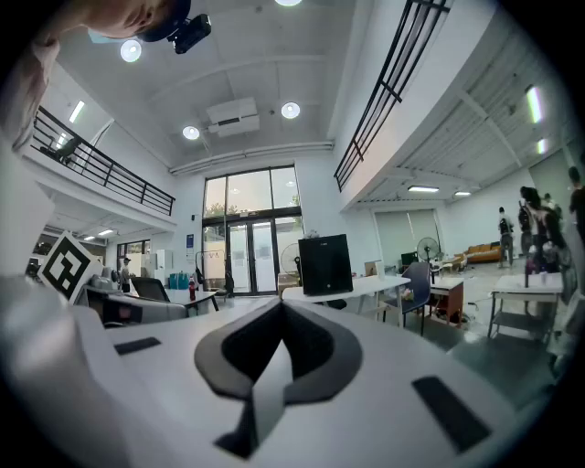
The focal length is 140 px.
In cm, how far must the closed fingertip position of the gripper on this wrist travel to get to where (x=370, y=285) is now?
133.6

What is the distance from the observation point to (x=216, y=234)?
433.9 centimetres

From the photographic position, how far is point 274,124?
4205 mm

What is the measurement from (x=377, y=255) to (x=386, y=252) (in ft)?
1.360

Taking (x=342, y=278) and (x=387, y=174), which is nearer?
(x=342, y=278)

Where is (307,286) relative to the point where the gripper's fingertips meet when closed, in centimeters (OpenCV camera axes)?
(18.6, 39.5, 96.3)

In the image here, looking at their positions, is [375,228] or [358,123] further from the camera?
[375,228]

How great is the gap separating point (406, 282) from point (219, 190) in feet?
18.136

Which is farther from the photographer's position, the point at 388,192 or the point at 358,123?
the point at 388,192

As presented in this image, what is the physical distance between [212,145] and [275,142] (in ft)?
8.277

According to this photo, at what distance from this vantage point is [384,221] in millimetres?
4202

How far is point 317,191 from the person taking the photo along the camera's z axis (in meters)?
4.411

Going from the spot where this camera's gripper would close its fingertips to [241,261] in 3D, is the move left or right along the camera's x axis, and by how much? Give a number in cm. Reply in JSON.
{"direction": "left", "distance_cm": 136.8}

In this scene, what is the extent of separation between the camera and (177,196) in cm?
440.0

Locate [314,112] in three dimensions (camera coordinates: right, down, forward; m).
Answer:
(1.014, -4.101, 3.826)

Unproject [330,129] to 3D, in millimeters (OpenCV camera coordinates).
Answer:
(1467, -3347, 3774)

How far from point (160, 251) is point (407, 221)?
872.4 cm

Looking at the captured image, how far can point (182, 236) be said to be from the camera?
4071 mm

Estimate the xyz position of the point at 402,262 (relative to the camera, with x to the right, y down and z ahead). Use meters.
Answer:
(3.989, 1.062, 3.803)

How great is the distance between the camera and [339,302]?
60.07 inches

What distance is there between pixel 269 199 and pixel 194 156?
3.611m

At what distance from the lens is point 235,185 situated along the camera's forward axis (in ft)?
15.728

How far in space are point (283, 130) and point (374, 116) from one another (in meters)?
3.473

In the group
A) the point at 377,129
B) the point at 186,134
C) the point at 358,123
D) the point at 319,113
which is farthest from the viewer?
the point at 319,113

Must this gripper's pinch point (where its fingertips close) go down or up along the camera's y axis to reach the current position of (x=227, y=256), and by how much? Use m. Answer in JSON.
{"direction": "down", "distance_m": 0.741}

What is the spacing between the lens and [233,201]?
463.3 cm

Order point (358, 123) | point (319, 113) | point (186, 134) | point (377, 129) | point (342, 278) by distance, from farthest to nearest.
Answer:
1. point (319, 113)
2. point (186, 134)
3. point (358, 123)
4. point (377, 129)
5. point (342, 278)
